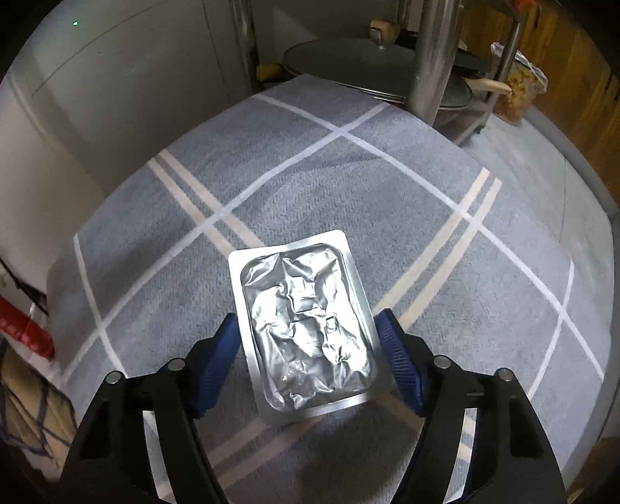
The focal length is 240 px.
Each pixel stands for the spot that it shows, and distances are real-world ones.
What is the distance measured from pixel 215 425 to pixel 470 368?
0.141 m

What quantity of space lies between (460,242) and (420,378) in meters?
0.103

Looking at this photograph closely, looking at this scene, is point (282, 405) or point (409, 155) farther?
point (409, 155)

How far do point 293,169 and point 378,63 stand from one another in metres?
0.261

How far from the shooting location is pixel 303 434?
0.093 meters

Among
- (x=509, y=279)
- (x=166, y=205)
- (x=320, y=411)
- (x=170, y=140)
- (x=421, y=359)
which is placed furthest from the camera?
(x=170, y=140)

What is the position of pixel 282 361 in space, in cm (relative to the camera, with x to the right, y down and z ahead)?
(-1.3, 4.9, 10.3)

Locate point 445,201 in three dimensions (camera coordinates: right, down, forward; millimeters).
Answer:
(94, -39, 145)

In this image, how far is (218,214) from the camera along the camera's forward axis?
5.67 inches

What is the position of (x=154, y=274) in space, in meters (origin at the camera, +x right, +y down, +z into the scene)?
(-0.100, 0.012, 0.128)

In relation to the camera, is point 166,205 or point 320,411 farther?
point 166,205

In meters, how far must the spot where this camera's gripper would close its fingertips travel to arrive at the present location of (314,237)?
0.047

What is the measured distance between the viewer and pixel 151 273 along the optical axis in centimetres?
12.8

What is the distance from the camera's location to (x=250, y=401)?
0.100 meters

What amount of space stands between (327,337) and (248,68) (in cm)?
45.8

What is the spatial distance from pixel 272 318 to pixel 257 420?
54 millimetres

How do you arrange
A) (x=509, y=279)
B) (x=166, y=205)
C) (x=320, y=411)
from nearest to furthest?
(x=320, y=411) < (x=509, y=279) < (x=166, y=205)

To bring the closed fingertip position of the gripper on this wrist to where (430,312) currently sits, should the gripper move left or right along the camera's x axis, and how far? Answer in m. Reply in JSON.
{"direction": "right", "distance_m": 0.064}

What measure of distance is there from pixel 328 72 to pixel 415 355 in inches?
12.27

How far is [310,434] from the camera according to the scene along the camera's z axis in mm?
93

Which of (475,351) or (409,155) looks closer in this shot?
(475,351)

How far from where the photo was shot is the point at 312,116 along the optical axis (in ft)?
0.603

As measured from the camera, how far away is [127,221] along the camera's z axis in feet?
0.478

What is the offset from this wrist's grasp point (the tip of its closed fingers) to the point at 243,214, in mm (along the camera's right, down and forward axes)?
(-43, -62, 14)

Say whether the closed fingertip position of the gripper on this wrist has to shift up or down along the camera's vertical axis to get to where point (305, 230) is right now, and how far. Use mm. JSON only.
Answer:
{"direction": "up", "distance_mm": 51}

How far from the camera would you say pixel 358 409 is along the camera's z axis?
3.84 inches

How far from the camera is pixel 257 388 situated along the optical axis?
0.100 metres
